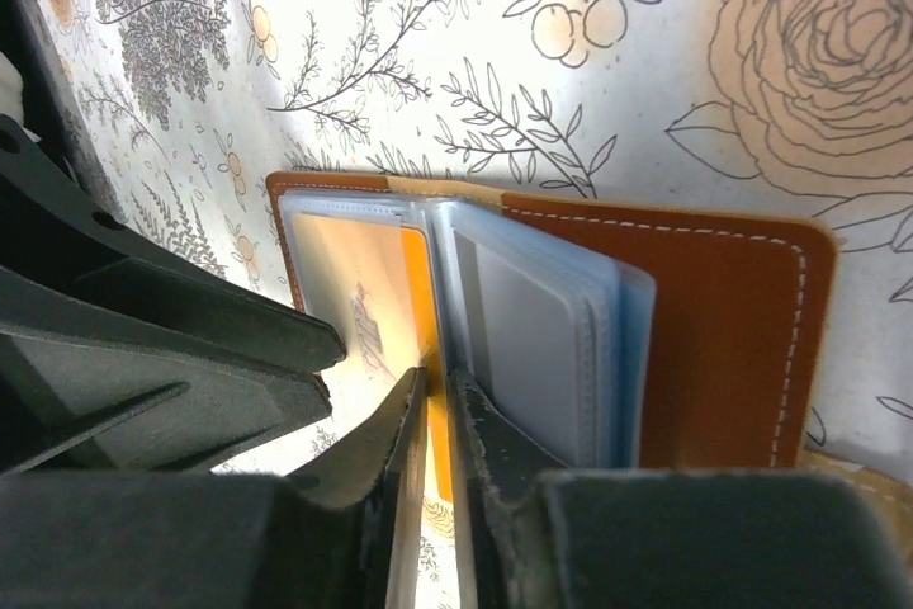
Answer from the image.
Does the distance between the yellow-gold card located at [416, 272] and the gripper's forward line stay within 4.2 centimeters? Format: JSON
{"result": true}
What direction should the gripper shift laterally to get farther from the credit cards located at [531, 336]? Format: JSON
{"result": "left"}
